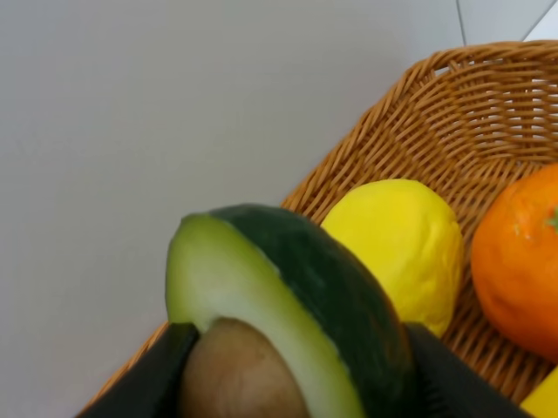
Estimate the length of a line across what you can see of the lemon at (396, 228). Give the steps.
Real span ≈ 5.9 cm
Endpoints: (360, 186), (456, 299)
Apparent span = √((456 - 360)² + (299 - 186)²) = 148 px
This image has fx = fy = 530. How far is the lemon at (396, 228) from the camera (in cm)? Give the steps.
Distance = focal length × real span / apparent span = 530 × 5.9 / 148 = 21.1 cm
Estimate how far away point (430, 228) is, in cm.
20.3
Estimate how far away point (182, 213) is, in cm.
22.5
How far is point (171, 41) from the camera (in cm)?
20.4
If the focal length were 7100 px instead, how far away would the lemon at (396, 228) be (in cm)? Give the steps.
Distance = focal length × real span / apparent span = 7100 × 5.9 / 148 = 283.0 cm
